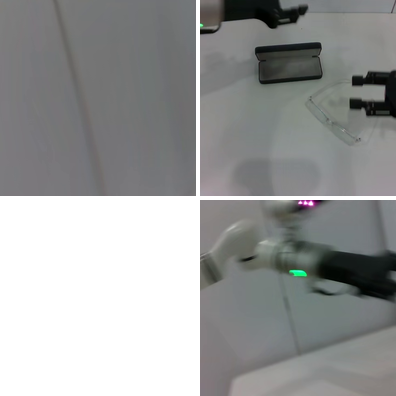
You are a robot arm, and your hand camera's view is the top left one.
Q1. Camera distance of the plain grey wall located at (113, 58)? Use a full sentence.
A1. The range from the camera to the plain grey wall located at (113, 58) is 55.8cm.

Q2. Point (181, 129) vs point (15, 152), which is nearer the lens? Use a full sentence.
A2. Comparing point (181, 129) with point (15, 152), the nearer to the camera is point (15, 152).

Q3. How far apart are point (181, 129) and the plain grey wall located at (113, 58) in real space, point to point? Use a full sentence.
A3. The direct distance between point (181, 129) and the plain grey wall located at (113, 58) works out to 20.2cm.

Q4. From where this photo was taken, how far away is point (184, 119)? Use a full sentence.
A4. In this image, the depth of point (184, 119) is roughly 71.3cm.

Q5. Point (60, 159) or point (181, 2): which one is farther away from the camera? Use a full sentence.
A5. As for point (60, 159) and point (181, 2), the farther away is point (181, 2).

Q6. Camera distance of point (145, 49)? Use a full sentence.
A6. The camera sees point (145, 49) at a depth of 62.2cm.

